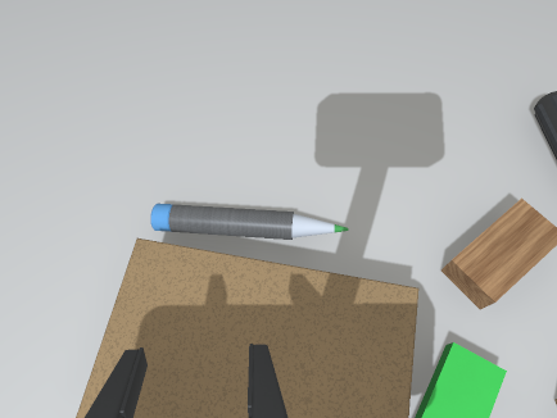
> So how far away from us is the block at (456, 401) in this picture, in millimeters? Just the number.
217
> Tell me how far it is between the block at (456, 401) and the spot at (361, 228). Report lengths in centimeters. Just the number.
10.6
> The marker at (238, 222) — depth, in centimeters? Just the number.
26.1
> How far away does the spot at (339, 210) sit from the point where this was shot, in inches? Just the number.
10.9
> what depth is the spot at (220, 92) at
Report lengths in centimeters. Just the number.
32.0
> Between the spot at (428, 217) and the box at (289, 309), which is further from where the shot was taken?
spot at (428, 217)
